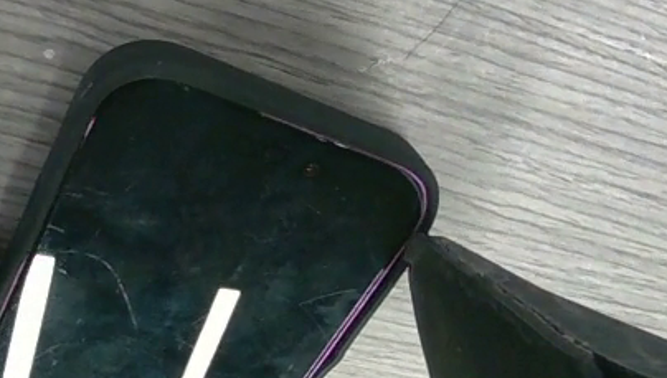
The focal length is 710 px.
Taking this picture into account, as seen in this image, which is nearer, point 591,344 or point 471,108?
point 591,344

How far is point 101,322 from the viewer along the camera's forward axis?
14.2 cm

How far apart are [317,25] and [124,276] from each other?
62 millimetres

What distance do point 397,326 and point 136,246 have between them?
0.236ft

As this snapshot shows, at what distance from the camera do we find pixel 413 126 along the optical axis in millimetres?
151

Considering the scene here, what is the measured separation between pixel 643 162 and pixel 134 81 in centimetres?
11.3

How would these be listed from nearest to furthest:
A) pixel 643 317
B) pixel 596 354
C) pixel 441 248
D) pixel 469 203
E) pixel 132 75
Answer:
pixel 596 354 → pixel 132 75 → pixel 441 248 → pixel 469 203 → pixel 643 317

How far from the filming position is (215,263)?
0.463 ft

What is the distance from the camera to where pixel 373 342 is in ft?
0.588

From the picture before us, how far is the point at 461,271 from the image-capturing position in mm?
129

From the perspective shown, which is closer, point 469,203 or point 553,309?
point 553,309

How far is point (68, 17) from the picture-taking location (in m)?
0.123

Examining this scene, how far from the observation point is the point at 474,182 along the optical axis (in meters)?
0.161

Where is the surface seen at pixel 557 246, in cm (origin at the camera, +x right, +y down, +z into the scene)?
(5.0, 1.3, 17.6)

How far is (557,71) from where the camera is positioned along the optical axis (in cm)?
15.2

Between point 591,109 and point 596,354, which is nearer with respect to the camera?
point 596,354

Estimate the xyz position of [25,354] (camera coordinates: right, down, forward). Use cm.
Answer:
(-6.5, 3.5, 14.2)

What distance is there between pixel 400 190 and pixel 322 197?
15mm

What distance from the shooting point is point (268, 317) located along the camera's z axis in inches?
5.97

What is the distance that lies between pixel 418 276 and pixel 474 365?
0.030m

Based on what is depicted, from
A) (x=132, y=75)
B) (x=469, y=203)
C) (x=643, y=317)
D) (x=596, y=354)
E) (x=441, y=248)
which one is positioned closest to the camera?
(x=596, y=354)

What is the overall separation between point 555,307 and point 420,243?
4.3cm

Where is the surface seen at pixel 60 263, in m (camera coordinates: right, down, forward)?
(-0.053, 0.015, 0.133)
